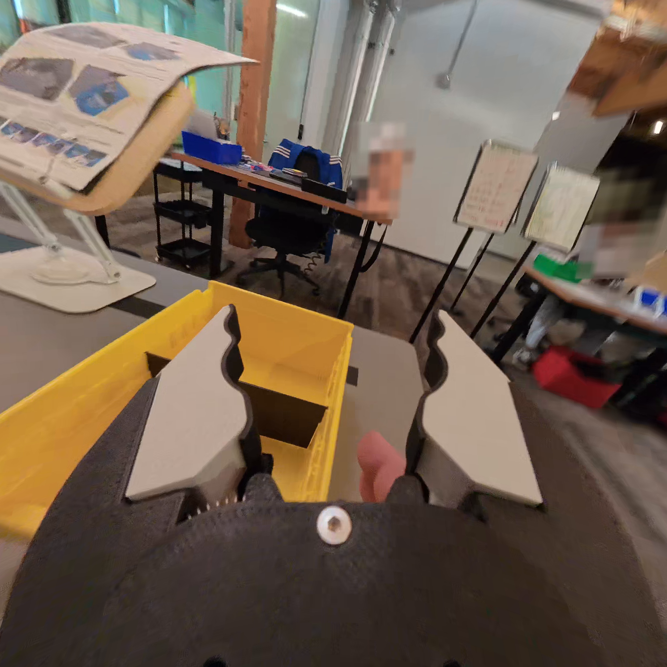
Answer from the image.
Question: In this picture, how far from the camera is pixel 578,10? Give it in millimetres.
Answer: 2953 millimetres

Question: Estimate how far from the lens pixel 137,241 is. Give it in millimetres.
Answer: 2295 millimetres

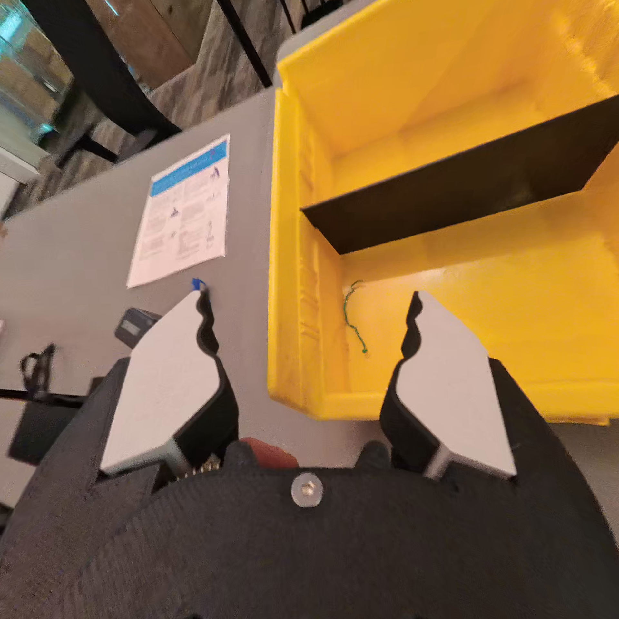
Question: In this picture, how far from the camera is pixel 475,273? Give it in millimetres.
Answer: 203 millimetres

Question: Estimate how far from the lens pixel 258,100 is. Give it in millimetres.
Answer: 503 millimetres

